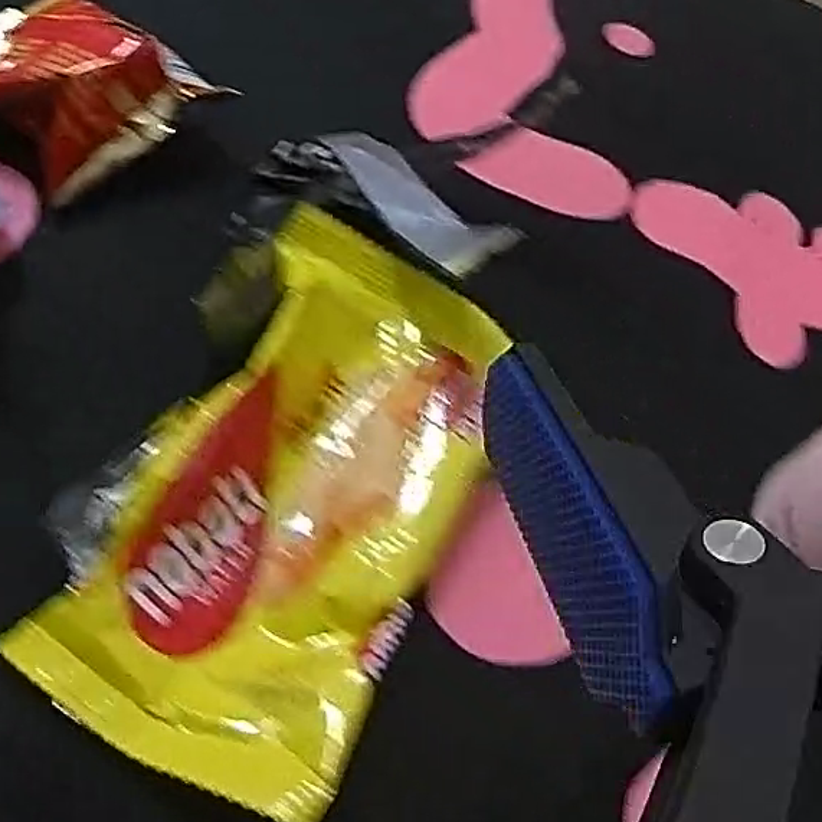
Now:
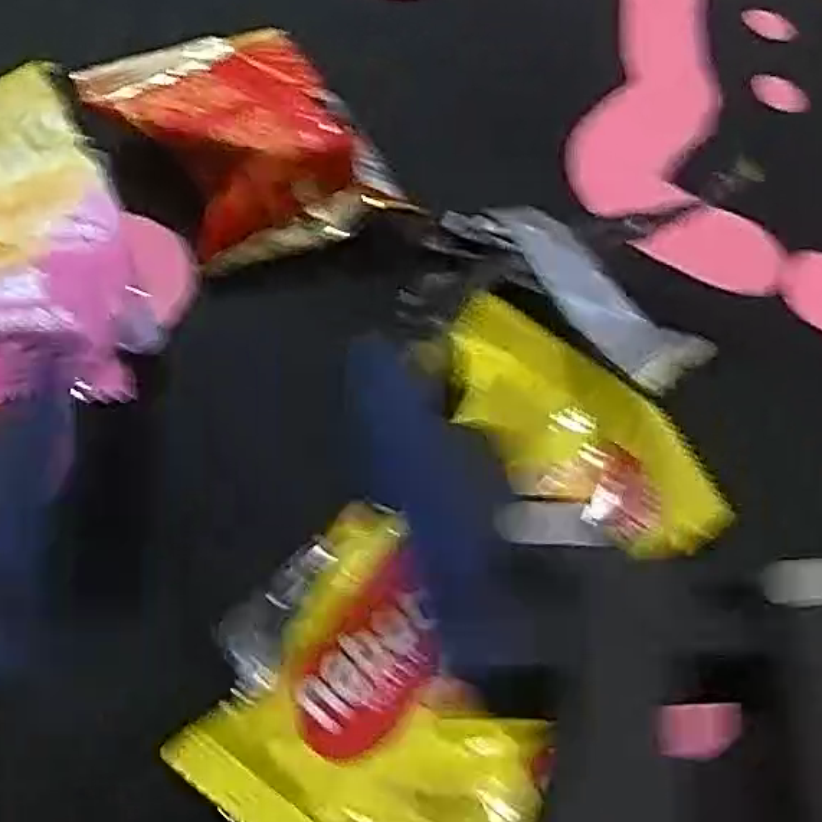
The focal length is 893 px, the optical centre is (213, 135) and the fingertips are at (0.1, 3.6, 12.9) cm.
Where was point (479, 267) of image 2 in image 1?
[308, 190]
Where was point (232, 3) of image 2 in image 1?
out of view
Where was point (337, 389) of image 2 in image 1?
[164, 294]
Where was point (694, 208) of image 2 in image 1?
[522, 130]
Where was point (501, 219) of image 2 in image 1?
[330, 144]
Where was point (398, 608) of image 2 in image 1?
[221, 500]
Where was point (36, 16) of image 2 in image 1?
out of view
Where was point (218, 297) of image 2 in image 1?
[64, 226]
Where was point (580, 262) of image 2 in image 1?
[404, 178]
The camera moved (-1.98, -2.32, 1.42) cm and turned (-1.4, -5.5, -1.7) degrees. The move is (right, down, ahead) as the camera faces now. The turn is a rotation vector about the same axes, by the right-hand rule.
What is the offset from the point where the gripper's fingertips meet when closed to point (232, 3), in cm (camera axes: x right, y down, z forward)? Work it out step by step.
Same point in image 1: out of view, so can't triangulate
Estimated depth ≈ 31.6 cm
Right of the camera = (x - centre x) * depth / focal length = (232 - 213) * 31.6 / 893 = 0.7 cm
Down from the camera = (y - centre y) * depth / focal length = (3 - 135) * 31.6 / 893 = -4.7 cm
From the fingertips = (right, down, depth) - fingertips = (0.7, -4.7, 31.6) - (0.1, 3.6, 12.9) = (0.6, -8.3, 18.7) cm
Is that point where the fingertips would close? no
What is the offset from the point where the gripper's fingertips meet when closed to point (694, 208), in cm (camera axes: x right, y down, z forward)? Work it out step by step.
Same point in image 1: (522, 130)
Lens distortion: too large to triangulate
Estimated depth ≈ 24.5 cm
Right of the camera ≈ 14.8 cm
Down from the camera ≈ 2.2 cm
From the fingertips = (right, down, depth) - fingertips = (14.8, 2.2, 24.5) - (0.1, 3.6, 12.9) = (14.7, -1.4, 11.6) cm
Is that point where the fingertips would close? no
